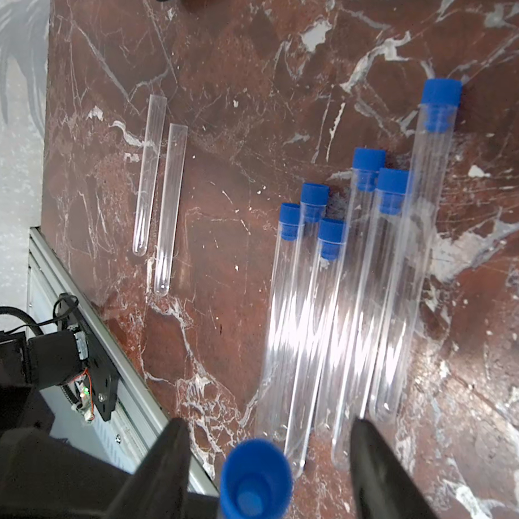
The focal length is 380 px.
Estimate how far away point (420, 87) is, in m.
0.18
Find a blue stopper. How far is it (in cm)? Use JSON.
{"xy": [258, 481], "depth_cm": 8.4}
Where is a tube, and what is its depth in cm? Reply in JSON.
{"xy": [156, 107], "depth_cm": 36.0}
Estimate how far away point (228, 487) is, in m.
0.08
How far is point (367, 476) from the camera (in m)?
0.08
